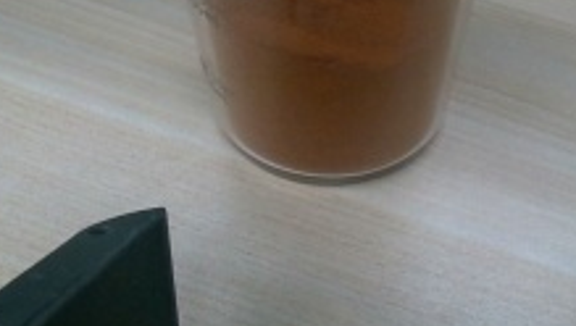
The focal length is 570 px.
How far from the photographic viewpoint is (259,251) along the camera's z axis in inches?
6.23

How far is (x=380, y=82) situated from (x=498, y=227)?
0.188 feet

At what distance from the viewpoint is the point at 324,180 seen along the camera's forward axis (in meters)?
0.172

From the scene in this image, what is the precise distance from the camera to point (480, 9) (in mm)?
221

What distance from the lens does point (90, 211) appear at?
0.552 feet

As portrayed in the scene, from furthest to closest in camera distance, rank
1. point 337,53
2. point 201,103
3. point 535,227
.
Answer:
point 201,103 → point 535,227 → point 337,53

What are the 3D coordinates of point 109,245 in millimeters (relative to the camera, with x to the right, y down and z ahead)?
(-23, 11, 80)

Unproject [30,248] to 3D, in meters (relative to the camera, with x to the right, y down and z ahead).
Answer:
(-0.066, 0.023, 0.162)

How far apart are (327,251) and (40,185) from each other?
83mm

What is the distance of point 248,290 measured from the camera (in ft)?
0.495

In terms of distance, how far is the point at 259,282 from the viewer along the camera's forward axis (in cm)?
15.2

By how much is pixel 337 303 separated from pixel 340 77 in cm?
5.8

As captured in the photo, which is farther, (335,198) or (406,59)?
(335,198)

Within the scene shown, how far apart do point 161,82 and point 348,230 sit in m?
0.082

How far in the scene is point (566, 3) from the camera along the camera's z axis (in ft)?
0.728

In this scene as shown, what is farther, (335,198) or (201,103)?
(201,103)

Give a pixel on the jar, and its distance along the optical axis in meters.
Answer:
[330, 48], 0.132 meters

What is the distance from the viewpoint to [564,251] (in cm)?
15.3
